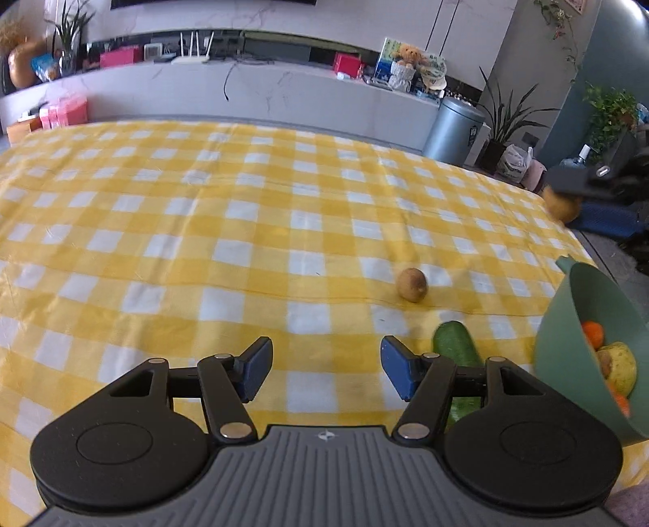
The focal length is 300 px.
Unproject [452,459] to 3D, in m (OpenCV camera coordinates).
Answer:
(0.025, 0.038, 0.048)

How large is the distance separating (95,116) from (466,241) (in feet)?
6.66

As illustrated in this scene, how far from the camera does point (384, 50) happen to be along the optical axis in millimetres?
1418

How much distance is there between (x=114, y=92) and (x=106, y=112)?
5.27 inches

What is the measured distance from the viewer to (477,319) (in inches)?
10.03

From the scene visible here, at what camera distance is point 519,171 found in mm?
1759

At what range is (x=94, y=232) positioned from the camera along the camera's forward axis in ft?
0.73

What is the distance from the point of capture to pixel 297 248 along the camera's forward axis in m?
0.27

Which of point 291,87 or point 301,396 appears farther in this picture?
point 291,87

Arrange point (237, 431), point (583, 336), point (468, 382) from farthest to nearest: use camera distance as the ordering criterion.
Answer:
1. point (583, 336)
2. point (468, 382)
3. point (237, 431)

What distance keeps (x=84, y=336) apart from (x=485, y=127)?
202.1 centimetres

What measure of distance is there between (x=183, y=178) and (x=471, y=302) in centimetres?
32.9

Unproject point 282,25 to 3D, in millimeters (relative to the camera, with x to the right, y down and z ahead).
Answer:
(-248, -1383, 1284)

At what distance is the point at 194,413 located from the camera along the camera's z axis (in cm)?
14.9

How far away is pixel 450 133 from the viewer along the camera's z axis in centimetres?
137.6

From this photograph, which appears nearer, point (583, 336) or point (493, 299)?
point (583, 336)

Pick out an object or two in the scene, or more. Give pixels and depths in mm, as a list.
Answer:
- green bowl (568, 324): 172 mm
- cucumber (456, 349): 188 mm
- kiwi (412, 285): 238 mm
- grey bin (454, 130): 1352 mm
- low white cabinet (243, 93): 1353 mm
- round yellowish fruit (562, 207): 127 mm

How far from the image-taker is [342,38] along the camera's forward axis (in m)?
1.37
